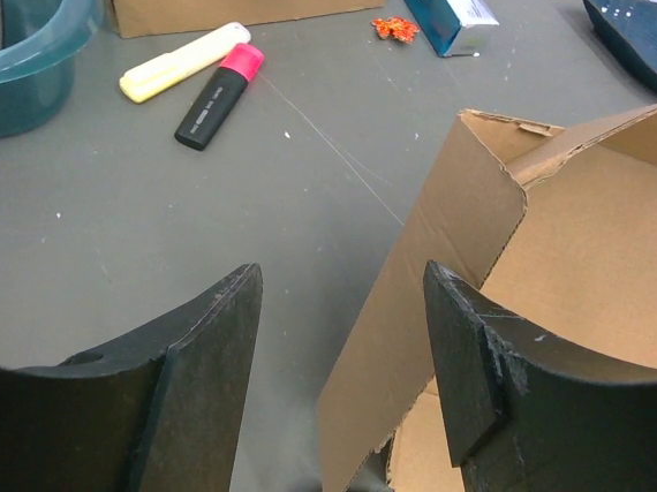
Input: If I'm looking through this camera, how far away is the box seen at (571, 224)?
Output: 8.6 inches.
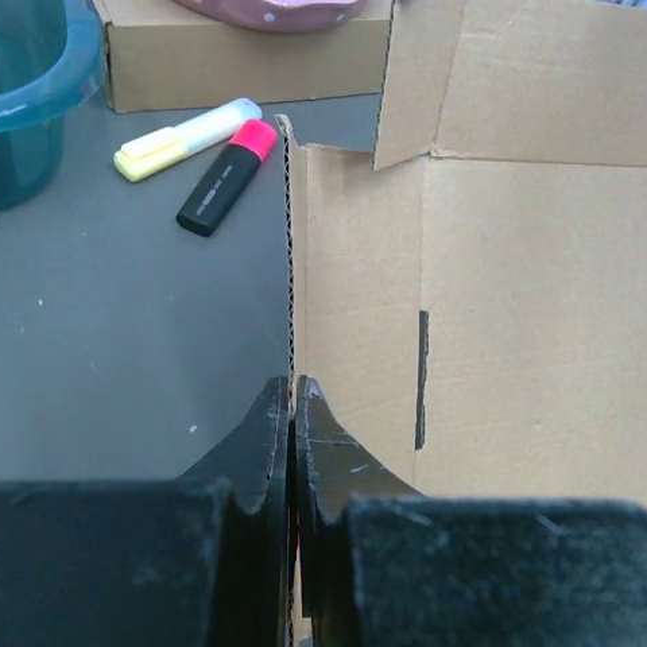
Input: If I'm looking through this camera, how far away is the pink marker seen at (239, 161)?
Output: 13.6 inches.
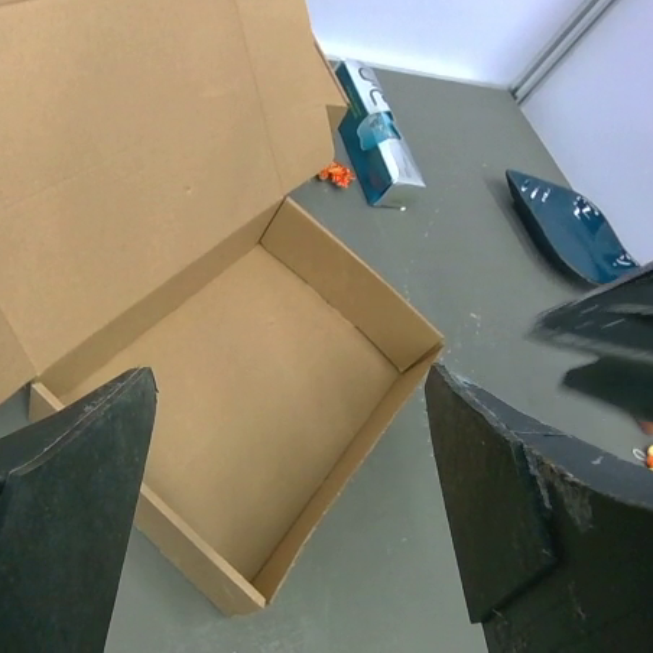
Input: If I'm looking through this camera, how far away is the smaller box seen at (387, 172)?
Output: 23.8 inches.
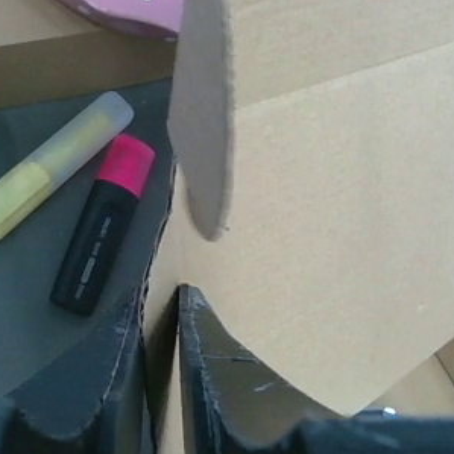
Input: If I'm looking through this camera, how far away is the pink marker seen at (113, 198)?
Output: 12.9 inches.
